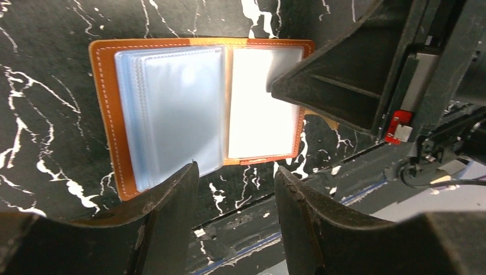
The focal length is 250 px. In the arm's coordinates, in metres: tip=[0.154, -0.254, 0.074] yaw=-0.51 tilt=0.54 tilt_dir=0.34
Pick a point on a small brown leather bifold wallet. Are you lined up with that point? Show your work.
Small brown leather bifold wallet: pixel (191, 109)
Going straight down, the gripper lands at: (211, 134)
Offset right in the picture ≈ -0.014 m
Offset up in the picture ≈ 0.022 m
Picture right, in the arm's axes = (cos(yaw), sin(yaw)) = (cos(-0.51), sin(-0.51)) = (0.873, -0.488)
Picture up, in the arm's axes = (-sin(yaw), cos(yaw)) = (0.488, 0.873)
Move = offset right × picture right + offset up × picture up = -0.014 × (0.873, -0.488) + 0.022 × (0.488, 0.873) = (-0.001, 0.026) m
New position = tip + move = (0.154, -0.254) + (-0.001, 0.026) = (0.153, -0.228) m
Distance to move = √((-0.001)² + 0.026²) = 0.026 m
Lined up (within 0.02 m)? 0.026 ≥ 0.02, so no
